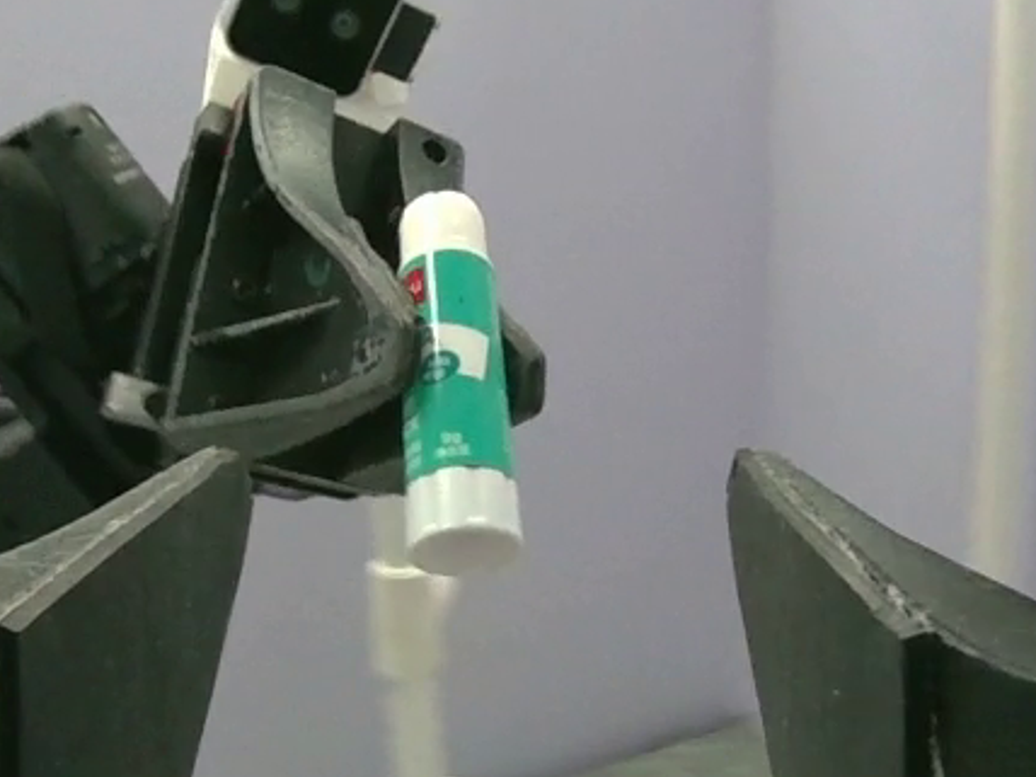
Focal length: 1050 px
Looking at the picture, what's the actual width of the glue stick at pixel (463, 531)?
The glue stick at pixel (463, 531): about 1.6 centimeters.

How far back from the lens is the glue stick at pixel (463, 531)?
Around 17.5 centimeters.

